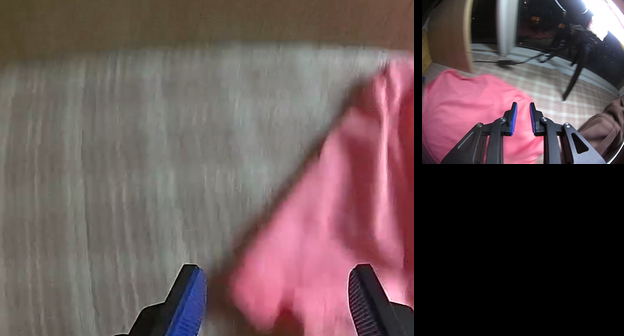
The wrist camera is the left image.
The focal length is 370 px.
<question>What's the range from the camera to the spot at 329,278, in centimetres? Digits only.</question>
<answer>14.7</answer>
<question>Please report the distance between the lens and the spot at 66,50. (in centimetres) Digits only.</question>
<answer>20.3</answer>
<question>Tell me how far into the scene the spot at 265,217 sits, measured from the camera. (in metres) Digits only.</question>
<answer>0.167</answer>
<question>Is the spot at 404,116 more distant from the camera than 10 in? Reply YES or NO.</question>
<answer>NO</answer>
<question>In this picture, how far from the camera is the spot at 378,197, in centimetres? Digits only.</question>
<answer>16.6</answer>
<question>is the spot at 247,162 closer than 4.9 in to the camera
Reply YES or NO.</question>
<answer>NO</answer>
